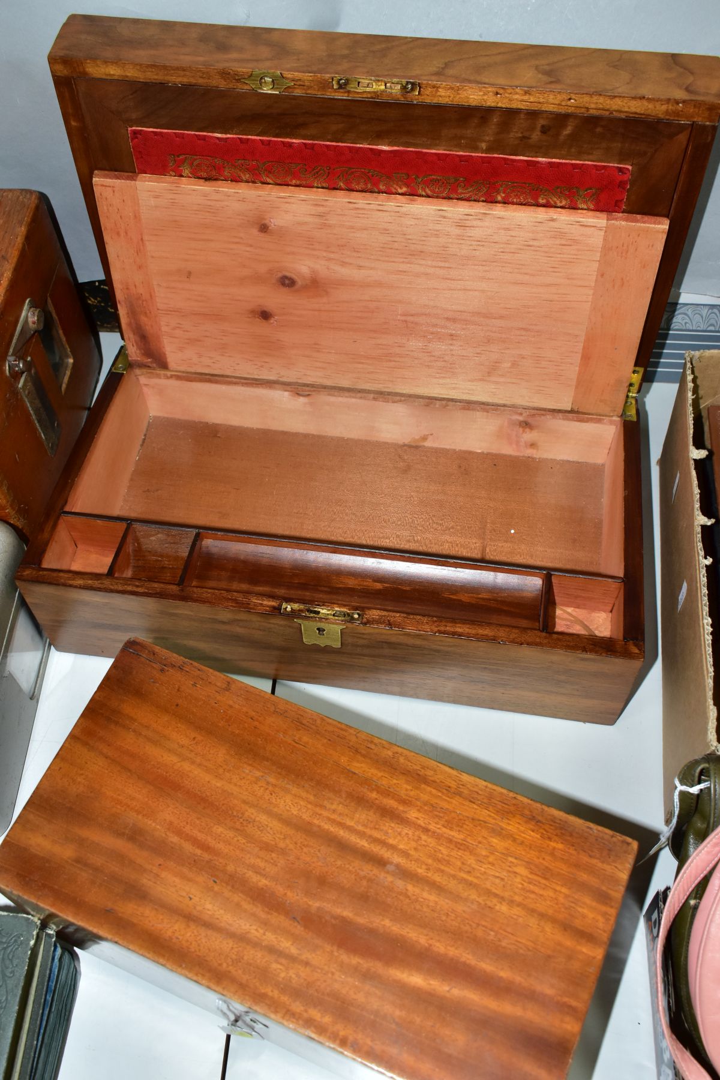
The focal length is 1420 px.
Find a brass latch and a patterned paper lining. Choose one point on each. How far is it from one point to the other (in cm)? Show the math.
Brass latch: at (375, 84), depth ≈ 83.0 cm
Patterned paper lining: at (380, 171), depth ≈ 88.4 cm
Difference across the image ≈ 3.6 cm
Depth difference = 88.4 - 83.0 = 5.4 cm
Distance = sqrt(difference across the image^2 + depth difference^2) = sqrt(3.6^2 + 5.4^2) = 6.5 cm
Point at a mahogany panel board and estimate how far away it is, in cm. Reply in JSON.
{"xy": [380, 291], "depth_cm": 93.9}
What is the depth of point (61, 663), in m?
0.950
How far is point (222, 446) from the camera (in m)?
1.021
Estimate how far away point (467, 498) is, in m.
0.993
